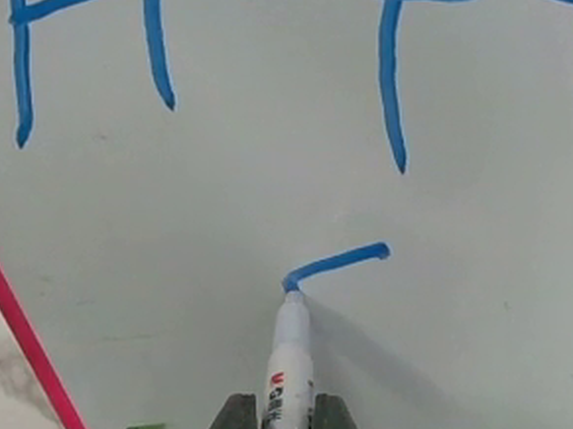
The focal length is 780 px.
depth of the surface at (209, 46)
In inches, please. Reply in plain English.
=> From the viewpoint of this photo, the surface at (209, 46) is 6.5 inches away.
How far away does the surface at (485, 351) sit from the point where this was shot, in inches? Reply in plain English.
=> From where the picture was taken, the surface at (485, 351) is about 7.3 inches away.
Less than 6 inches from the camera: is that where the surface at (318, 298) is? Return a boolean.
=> false
